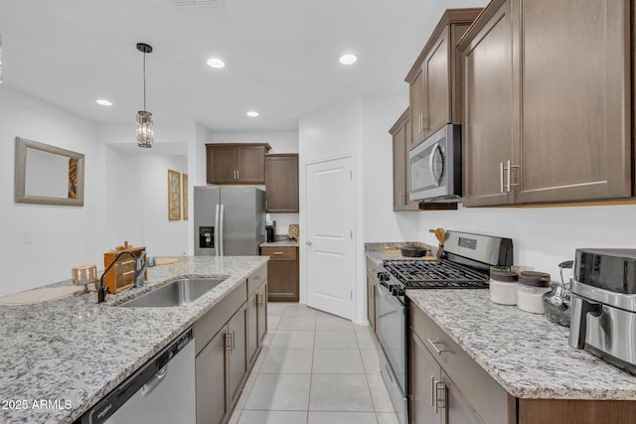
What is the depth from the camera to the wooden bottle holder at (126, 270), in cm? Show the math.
Edges: (125, 241), (125, 289)
Actual size across the line of sight ~ 26.0 cm
Size in pixels = 289 - 241 = 48 px
Focal length ~ 280 px
Depth = focal length * actual size / size in pixels = 280 * 26.0 / 48 = 151.7 cm
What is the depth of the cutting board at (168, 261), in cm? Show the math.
Edges: (155, 260), (179, 260)
Actual size across the line of sight ~ 21.2 cm
Size in pixels = 179 - 155 = 24 px
Depth = focal length * actual size / size in pixels = 280 * 21.2 / 24 = 247.3 cm
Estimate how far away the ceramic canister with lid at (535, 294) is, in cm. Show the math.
Edges: (533, 270), (533, 313)
Actual size across the line of sight ~ 17.8 cm
Size in pixels = 313 - 270 = 43 px
Depth = focal length * actual size / size in pixels = 280 * 17.8 / 43 = 115.9 cm
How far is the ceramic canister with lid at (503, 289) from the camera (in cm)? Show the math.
Edges: (503, 268), (503, 305)
Actual size across the line of sight ~ 16.6 cm
Size in pixels = 305 - 268 = 37 px
Depth = focal length * actual size / size in pixels = 280 * 16.6 / 37 = 125.6 cm
